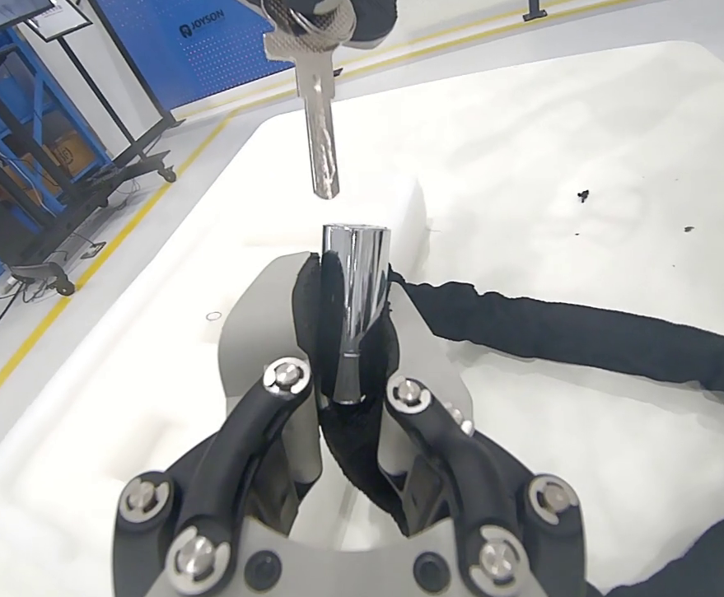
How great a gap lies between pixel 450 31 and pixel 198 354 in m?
3.047

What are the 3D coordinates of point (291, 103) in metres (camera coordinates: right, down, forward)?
(-0.495, -1.366, 2.708)

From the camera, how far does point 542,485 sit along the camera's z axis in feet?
0.243

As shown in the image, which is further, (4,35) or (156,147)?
(156,147)

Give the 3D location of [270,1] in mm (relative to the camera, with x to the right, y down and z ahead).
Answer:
(-23, -75, 95)

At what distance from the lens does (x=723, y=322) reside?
20.9 centimetres

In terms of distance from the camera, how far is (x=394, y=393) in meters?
0.086

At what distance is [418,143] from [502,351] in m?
0.300

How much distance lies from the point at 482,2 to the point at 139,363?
119.75 inches

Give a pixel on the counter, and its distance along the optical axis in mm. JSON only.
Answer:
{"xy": [588, 139], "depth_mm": 361}

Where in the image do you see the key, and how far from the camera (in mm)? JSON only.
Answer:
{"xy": [320, 132], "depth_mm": 108}

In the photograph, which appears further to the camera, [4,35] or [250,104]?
[250,104]

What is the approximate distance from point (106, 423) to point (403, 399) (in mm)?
222

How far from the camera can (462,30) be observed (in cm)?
255.6

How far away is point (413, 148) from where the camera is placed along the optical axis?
0.443 meters

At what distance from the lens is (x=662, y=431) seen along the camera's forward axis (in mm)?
181

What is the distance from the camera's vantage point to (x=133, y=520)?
66 mm

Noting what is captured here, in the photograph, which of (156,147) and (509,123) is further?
(156,147)

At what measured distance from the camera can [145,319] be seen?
0.296 m
